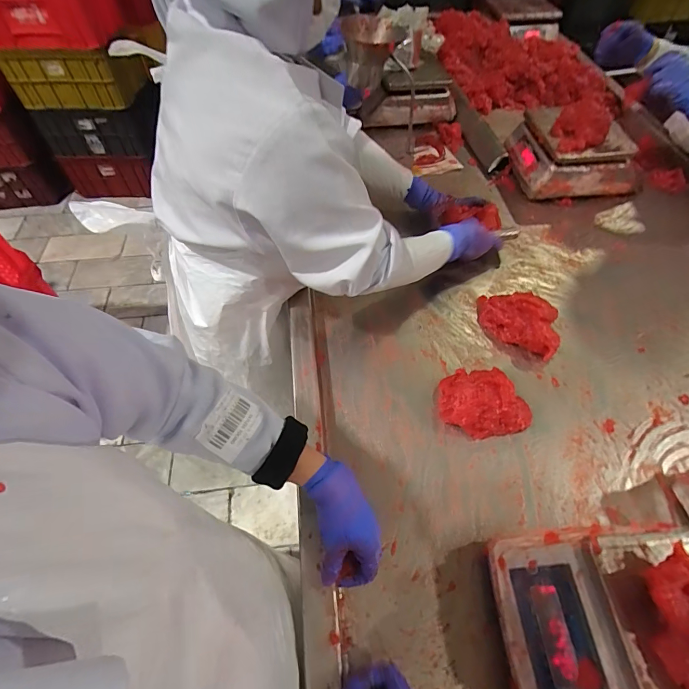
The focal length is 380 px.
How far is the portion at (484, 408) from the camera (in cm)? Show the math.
Endpoints: (436, 408), (530, 408)
Physical span ≈ 14.6 cm
Apparent span = 530 - 436 = 94 px
Distance from the camera = focal length · physical span / apparent span = 380 · 14.6 / 94 = 59.0 cm
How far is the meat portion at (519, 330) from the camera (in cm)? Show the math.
Endpoints: (476, 303), (560, 339)
Physical span ≈ 16.7 cm
Apparent span = √((560 - 476)² + (339 - 303)²) = 91 px
Distance from the camera = focal length · physical span / apparent span = 380 · 16.7 / 91 = 69.7 cm
